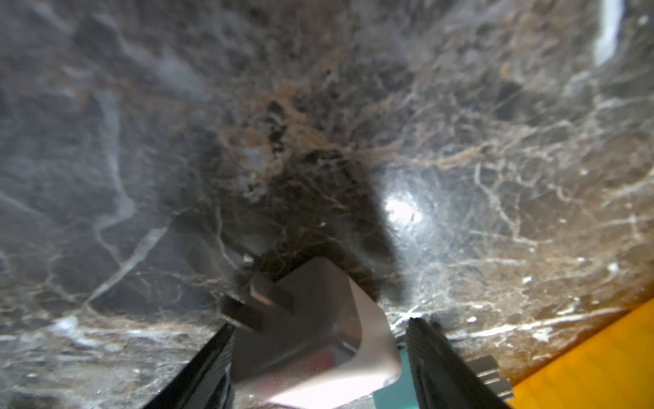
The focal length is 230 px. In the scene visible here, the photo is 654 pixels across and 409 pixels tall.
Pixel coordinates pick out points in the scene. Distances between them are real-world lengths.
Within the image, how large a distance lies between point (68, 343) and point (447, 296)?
15.4cm

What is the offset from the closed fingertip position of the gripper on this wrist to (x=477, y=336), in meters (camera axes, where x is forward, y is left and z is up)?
(0.031, -0.085, -0.020)

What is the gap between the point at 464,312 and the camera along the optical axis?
111mm

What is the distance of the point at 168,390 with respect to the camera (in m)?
0.061

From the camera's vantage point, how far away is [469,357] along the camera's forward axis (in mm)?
140

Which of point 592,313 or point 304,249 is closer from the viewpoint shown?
point 304,249

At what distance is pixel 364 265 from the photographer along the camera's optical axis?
3.31 inches

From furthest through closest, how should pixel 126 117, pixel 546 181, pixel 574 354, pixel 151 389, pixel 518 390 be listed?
1. pixel 518 390
2. pixel 574 354
3. pixel 151 389
4. pixel 546 181
5. pixel 126 117

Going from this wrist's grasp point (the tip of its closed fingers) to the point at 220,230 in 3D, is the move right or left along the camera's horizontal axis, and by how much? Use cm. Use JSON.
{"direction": "left", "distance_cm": 3.0}

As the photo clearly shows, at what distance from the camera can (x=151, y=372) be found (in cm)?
10.5

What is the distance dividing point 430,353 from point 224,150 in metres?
0.086

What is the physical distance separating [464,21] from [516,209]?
61 millimetres

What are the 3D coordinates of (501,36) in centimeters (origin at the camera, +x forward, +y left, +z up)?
(5.0, -3.9, 3.3)

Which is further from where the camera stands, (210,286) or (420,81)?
(210,286)

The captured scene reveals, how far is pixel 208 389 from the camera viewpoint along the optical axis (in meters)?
0.069

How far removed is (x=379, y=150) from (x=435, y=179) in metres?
0.021

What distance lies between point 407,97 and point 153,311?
0.348 feet

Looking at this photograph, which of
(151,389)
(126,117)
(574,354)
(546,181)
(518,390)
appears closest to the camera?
(126,117)

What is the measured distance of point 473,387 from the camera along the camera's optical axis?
61 millimetres

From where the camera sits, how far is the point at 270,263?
0.078 metres

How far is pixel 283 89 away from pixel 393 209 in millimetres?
45

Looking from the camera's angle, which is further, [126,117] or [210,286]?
[210,286]

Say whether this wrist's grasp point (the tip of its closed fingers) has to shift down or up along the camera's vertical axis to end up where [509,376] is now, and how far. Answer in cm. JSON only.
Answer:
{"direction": "down", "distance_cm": 6.9}

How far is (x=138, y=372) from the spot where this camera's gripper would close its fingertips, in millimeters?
87

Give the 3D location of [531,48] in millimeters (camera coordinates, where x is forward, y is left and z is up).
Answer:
(52, -47, 32)

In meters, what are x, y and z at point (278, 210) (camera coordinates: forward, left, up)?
(0.067, 0.013, -0.003)

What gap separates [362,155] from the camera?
6.1 cm
